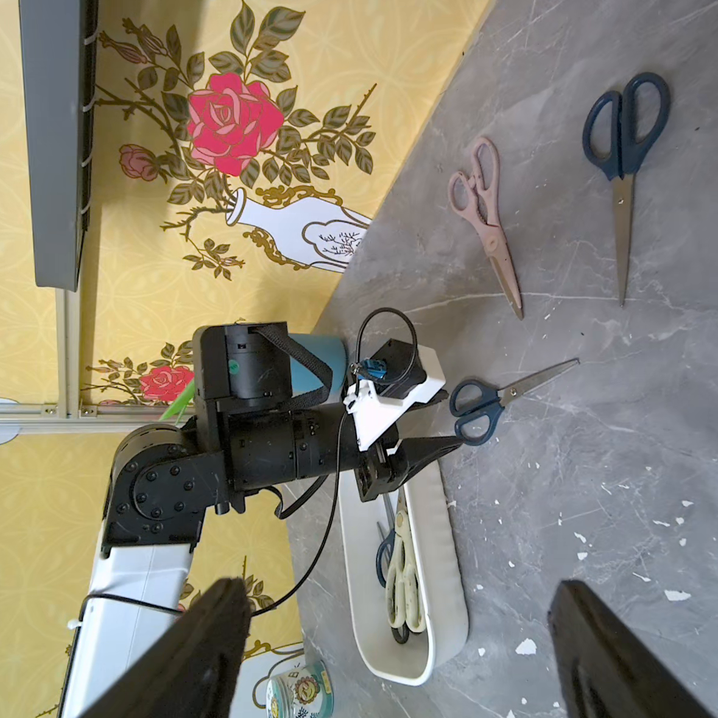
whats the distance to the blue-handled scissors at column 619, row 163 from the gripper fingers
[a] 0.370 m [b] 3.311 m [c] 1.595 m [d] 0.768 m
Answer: a
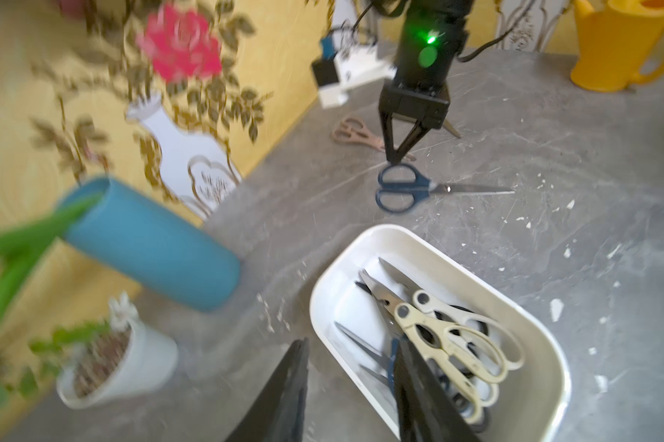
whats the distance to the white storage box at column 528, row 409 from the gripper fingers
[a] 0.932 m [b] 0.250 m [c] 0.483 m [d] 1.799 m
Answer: b
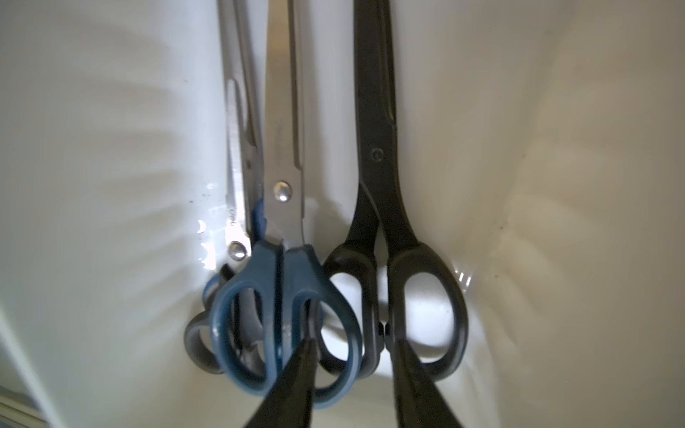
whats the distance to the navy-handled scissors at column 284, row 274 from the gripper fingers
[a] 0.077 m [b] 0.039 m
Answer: b
